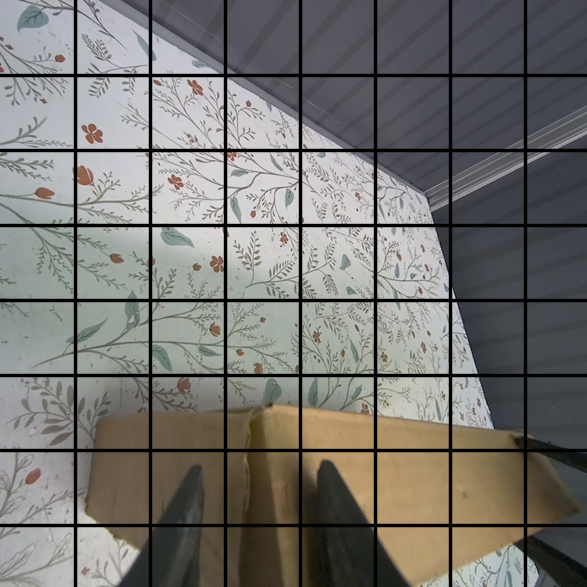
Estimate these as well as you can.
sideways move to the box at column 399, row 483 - Right by 5 cm.
